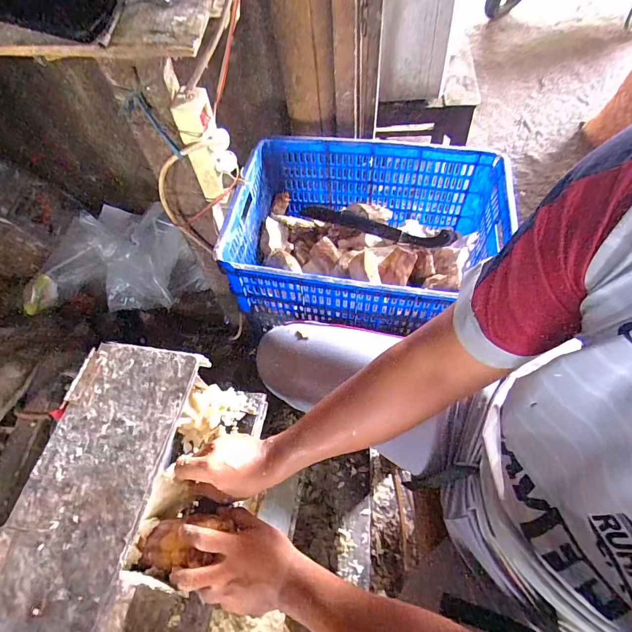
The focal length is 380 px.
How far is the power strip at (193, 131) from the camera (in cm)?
65.3
